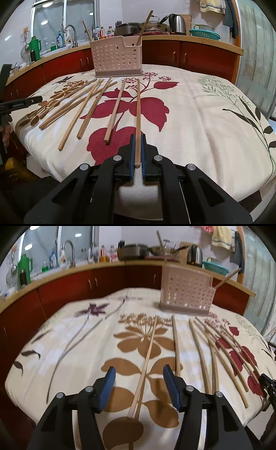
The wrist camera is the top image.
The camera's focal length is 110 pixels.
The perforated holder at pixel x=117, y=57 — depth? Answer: ~0.324 m
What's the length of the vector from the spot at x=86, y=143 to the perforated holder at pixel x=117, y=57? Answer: ~0.300 m
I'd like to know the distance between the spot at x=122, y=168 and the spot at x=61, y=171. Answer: ~0.094 m
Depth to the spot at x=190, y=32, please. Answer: ~0.686 m
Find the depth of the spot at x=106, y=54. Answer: ~0.323 m
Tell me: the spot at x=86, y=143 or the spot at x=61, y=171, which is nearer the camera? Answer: the spot at x=61, y=171
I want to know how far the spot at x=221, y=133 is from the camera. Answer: ~0.126 m
